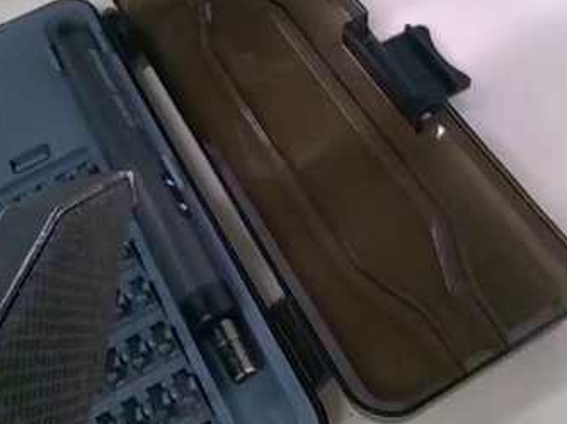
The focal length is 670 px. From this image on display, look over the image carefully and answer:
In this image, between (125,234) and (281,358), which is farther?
(281,358)

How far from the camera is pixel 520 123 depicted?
0.796ft

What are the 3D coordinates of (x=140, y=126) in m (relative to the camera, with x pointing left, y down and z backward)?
(0.051, -0.031, -0.239)

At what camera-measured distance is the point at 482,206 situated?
222mm

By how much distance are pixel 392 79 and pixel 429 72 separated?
0.051ft

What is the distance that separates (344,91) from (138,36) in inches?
3.39

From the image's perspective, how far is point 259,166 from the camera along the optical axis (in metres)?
0.233

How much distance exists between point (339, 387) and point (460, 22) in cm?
15.3

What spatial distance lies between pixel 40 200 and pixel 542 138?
20.0 cm

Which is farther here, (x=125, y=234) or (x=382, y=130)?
(x=382, y=130)

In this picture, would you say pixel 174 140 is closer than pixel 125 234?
No

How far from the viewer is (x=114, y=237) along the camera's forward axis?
96 millimetres

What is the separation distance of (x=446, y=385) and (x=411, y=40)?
0.127m

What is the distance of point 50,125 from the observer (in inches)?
9.62

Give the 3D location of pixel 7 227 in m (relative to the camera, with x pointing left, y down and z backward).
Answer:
(0.031, 0.002, -0.076)

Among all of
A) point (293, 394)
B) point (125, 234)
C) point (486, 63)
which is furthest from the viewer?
point (486, 63)

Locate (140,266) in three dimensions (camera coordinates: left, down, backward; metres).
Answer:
(0.046, 0.017, -0.217)

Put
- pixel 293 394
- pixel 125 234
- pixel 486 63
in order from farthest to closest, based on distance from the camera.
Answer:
pixel 486 63, pixel 293 394, pixel 125 234

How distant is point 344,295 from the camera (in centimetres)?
21.3

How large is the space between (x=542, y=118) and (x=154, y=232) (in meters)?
0.144

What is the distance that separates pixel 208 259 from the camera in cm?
21.4

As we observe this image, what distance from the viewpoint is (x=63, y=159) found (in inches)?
9.31

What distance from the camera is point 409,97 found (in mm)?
238
